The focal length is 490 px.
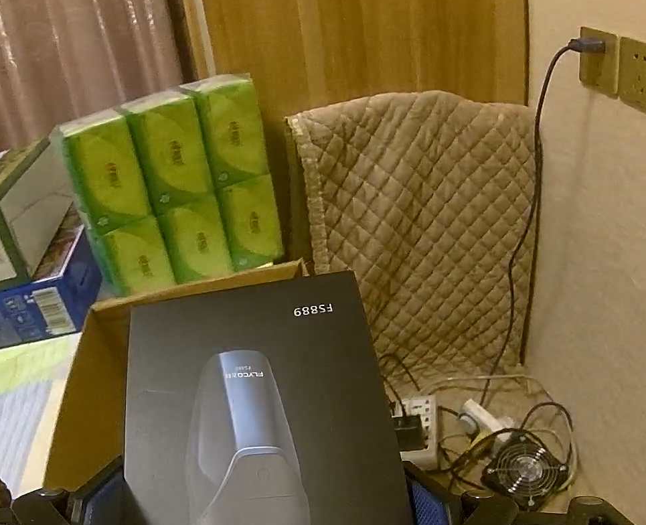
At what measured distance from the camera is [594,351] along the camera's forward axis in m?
0.714

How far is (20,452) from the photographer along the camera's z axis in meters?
0.449

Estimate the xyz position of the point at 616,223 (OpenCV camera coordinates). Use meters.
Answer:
(0.418, -0.071, 0.629)

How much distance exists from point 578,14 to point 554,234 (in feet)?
1.213

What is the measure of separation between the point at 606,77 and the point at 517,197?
272mm

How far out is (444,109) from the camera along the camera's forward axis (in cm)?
73.0

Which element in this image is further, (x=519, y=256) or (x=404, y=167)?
(x=519, y=256)

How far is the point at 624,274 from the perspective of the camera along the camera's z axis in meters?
0.628

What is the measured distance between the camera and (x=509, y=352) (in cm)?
91.8

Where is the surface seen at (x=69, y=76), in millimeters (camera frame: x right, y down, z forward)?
(-765, -619, 1367)

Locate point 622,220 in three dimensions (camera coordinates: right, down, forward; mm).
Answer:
(420, -76, 617)

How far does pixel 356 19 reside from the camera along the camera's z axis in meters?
0.678

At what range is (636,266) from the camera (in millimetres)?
598

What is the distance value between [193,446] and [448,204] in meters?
0.721

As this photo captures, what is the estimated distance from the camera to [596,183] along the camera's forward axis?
2.168ft

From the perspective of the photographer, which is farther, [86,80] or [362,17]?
[86,80]

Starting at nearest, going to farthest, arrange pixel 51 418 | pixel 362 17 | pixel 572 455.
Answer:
pixel 51 418 → pixel 362 17 → pixel 572 455

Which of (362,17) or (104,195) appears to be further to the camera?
(362,17)

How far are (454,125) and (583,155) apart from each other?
7.97 inches

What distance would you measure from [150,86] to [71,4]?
373mm

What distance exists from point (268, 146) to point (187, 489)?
65.3cm

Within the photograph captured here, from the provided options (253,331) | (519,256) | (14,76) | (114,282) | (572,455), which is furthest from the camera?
(14,76)

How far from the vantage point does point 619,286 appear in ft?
2.109
